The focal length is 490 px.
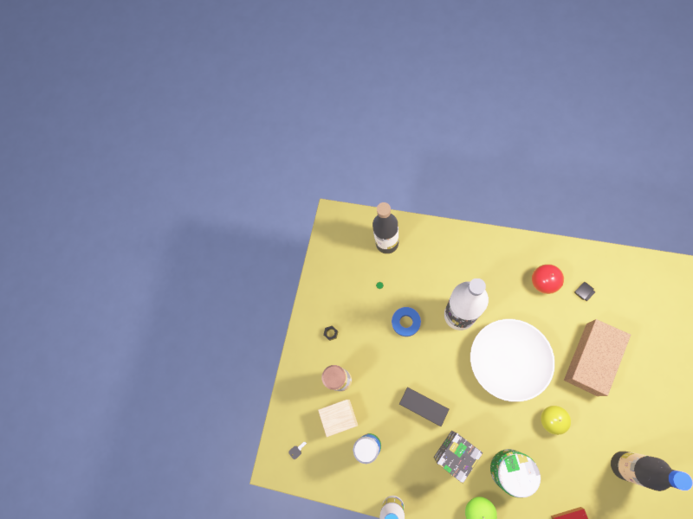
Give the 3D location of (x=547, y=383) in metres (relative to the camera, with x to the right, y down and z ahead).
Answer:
(0.448, 0.277, 1.081)

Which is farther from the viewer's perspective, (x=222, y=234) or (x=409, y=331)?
(x=222, y=234)

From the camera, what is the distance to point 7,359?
2.177 m

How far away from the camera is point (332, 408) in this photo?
111.0 cm

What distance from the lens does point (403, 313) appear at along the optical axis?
118.9 centimetres

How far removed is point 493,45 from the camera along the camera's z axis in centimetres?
236.3

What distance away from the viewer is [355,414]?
1.152 m

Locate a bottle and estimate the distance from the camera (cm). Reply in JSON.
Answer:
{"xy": [648, 471], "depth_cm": 91.2}

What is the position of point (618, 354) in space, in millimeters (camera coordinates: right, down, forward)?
(596, 208, 1066)

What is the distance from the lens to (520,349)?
3.768 ft

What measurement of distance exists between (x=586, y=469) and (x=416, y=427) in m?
0.375

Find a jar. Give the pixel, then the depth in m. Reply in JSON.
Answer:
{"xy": [514, 473], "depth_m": 0.992}

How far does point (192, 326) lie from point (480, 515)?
148.5 cm

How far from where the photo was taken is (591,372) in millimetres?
1062

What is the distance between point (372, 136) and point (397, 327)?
134.1cm

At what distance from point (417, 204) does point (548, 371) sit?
3.904 feet

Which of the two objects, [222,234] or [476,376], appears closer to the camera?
[476,376]

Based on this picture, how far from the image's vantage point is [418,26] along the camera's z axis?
2.445 metres

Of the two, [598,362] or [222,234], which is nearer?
[598,362]

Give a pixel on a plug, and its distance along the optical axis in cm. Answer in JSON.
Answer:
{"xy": [585, 291], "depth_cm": 116.3}
